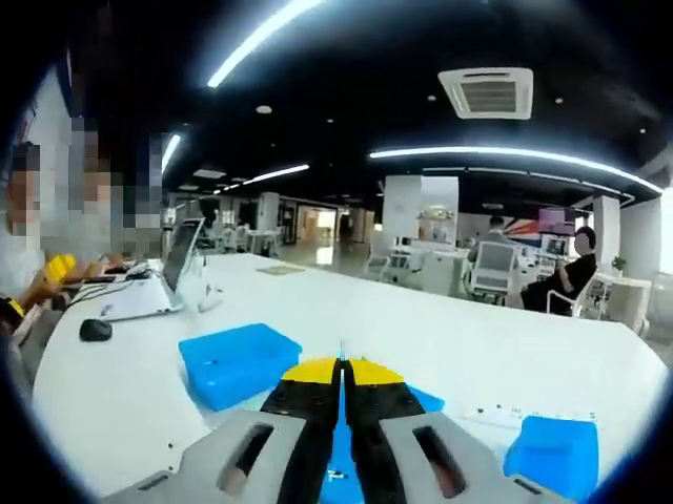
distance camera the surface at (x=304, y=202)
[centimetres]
461.0 centimetres.

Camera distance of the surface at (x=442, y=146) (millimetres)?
3046 millimetres.

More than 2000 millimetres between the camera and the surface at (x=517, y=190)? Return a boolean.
True

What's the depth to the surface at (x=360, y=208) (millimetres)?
4624 millimetres.

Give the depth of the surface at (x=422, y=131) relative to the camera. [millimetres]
2784 millimetres.

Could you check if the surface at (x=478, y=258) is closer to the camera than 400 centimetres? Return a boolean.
True

